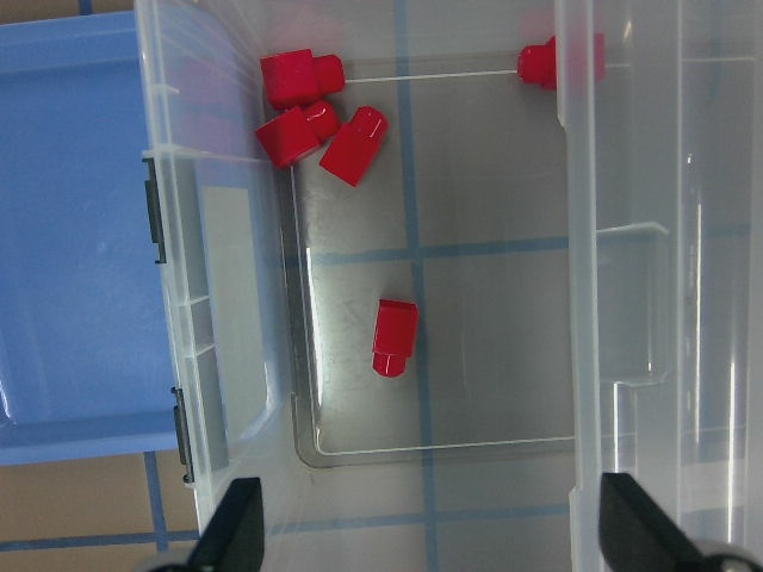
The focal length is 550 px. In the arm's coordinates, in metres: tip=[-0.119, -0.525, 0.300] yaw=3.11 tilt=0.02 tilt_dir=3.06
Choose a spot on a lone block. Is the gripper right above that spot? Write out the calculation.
Lone block: pixel (394, 339)
Going straight down, the gripper lands at: (395, 325)
Error right in the image ≈ -0.002 m
Error up in the image ≈ -0.010 m
Image right, in the arm's axes = (cos(yaw), sin(yaw)) = (cos(3.11), sin(3.11)) = (-1.000, 0.032)
Image up, in the arm's axes = (-sin(yaw), cos(yaw)) = (-0.032, -1.000)
Move = error right × image right + error up × image up = -0.002 × (-1.000, 0.032) + (-0.010) × (-0.032, -1.000) = (0.002, 0.010) m
Goal = tip + move = (-0.119, -0.525) + (0.002, 0.010) = (-0.117, -0.515) m
Length of the move = √(0.002² + 0.010²) = 0.010 m
Lined up (within 0.02 m)? 0.010 < 0.02, so yes
